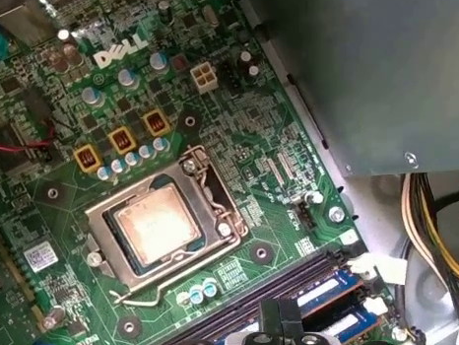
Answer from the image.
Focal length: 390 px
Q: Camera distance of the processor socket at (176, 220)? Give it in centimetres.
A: 18.9 cm.
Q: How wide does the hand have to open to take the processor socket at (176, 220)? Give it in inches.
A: 1.9 in.
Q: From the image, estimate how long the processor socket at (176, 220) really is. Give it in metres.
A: 0.071 m.
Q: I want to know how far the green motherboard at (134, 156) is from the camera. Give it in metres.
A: 0.184 m.
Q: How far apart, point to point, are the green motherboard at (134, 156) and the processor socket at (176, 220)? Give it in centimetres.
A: 3.7 cm.
